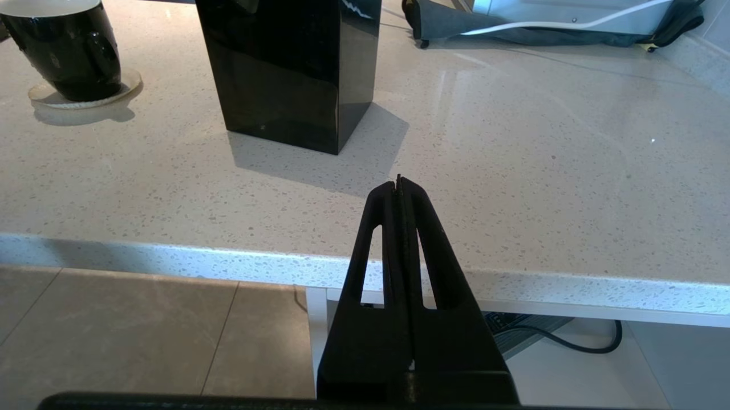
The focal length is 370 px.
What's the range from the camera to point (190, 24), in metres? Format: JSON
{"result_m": 0.60}

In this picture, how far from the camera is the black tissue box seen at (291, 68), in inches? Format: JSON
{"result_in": 13}

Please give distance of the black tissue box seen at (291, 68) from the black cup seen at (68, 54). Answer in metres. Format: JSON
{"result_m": 0.26}

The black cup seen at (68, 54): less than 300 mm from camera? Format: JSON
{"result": false}

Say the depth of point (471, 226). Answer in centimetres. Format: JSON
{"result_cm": 32}

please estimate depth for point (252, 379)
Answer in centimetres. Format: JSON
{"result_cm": 107}

